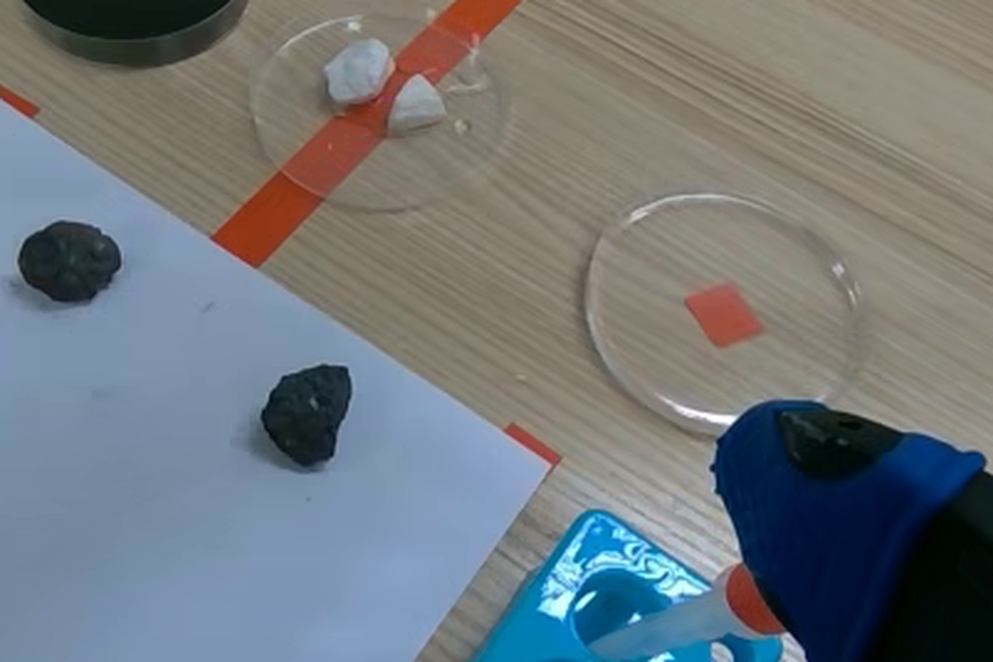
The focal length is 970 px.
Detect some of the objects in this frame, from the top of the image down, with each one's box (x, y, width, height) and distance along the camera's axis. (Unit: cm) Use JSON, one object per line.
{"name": "clear petri dish", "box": [249, 12, 260, 198], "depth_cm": 33.9}
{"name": "white rock", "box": [324, 40, 71, 66], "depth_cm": 34.0}
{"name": "white rock", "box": [388, 74, 59, 62], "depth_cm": 33.8}
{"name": "clear petri dish", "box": [585, 193, 282, 242], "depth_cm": 32.1}
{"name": "black rock", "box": [17, 220, 104, 84], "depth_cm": 29.9}
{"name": "black rock", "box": [262, 366, 91, 101], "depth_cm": 27.9}

